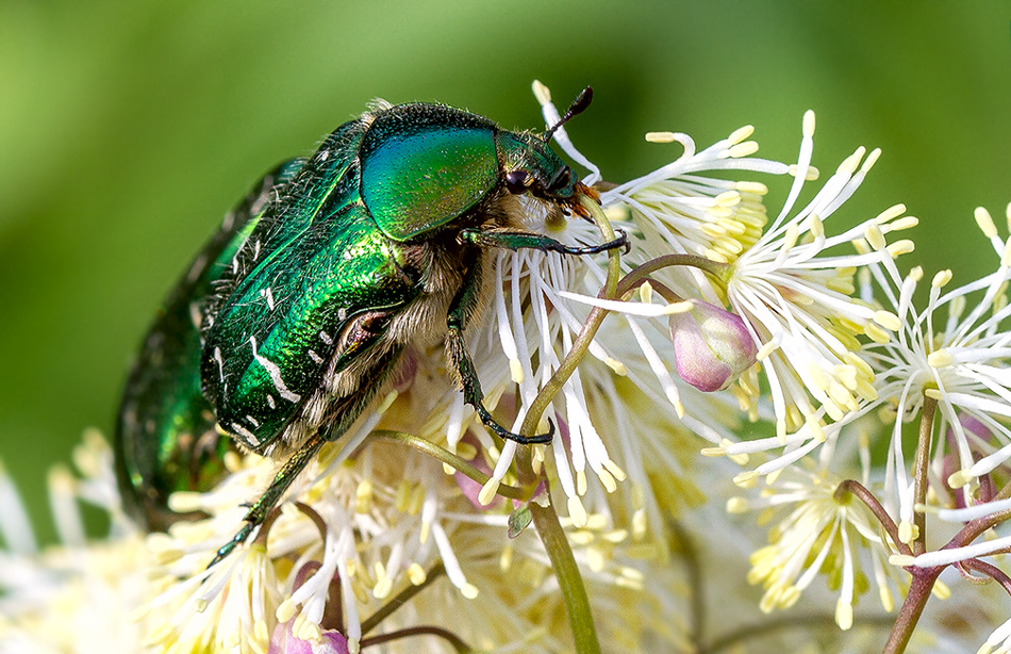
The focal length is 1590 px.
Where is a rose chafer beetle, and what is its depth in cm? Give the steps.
Position in the image: (334, 296)
Edges: (121, 479), (590, 92)
Apparent size = sqrt((590 - 121)**2 + (479 - 92)**2) = 608 px
Real size ~ 2.4 cm
Depth = focal length * real size / apparent size = 1590 * 2.4 / 608 = 6.3 cm
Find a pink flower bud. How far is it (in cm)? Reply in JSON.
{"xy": [711, 346], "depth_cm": 5.8}
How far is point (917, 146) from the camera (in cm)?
8.5
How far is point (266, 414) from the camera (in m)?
0.06
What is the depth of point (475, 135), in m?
0.06
